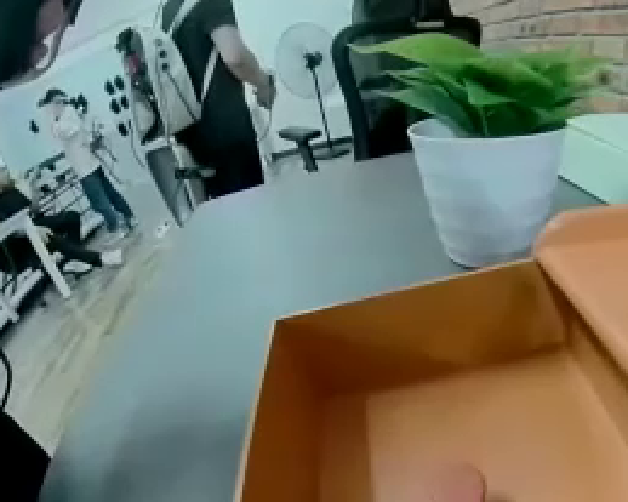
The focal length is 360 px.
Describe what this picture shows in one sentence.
An open orange-brown box sits on a grey table beside a leafy green plant in a white pot, with people and a standing fan in the room behind.
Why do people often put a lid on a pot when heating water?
A lid keeps heat in, so the water boils faster.
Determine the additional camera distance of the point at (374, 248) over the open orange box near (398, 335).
~6.7 inches
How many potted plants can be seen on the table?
There is one potted plant on the table.
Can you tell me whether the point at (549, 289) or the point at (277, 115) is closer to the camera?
The point at (549, 289)
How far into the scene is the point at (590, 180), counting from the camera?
~12.7 inches
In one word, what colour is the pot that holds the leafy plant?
White
